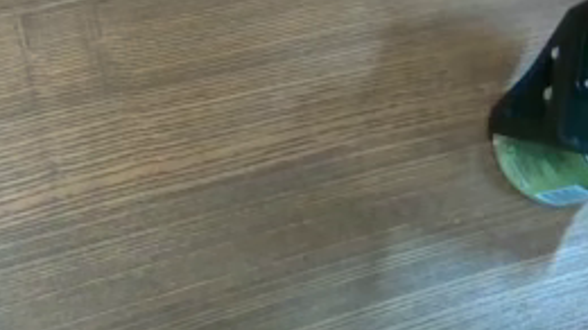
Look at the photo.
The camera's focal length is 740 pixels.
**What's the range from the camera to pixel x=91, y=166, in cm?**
I'd estimate 34.0 centimeters.

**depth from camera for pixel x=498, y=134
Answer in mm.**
Looks like 398 millimeters.

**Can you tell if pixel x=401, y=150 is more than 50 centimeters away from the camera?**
no

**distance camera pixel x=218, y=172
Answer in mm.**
It's roughly 363 millimeters from the lens.

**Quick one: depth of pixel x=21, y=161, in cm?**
It's 32.8 centimeters away.

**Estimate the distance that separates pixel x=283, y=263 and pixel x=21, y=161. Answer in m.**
Close to 0.136 meters.

